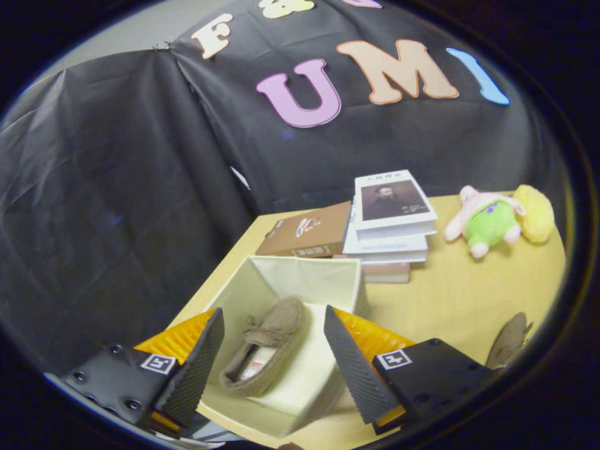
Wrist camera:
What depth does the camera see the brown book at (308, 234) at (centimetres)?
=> Close to 51.7cm.
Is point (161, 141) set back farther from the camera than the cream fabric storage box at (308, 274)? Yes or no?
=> Yes
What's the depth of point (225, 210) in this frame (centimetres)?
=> Point (225, 210) sits about 87.9cm away.
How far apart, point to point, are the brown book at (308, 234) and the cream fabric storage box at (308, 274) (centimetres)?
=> It's about 22.8cm.
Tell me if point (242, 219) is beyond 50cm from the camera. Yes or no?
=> Yes
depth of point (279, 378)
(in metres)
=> 0.241m.
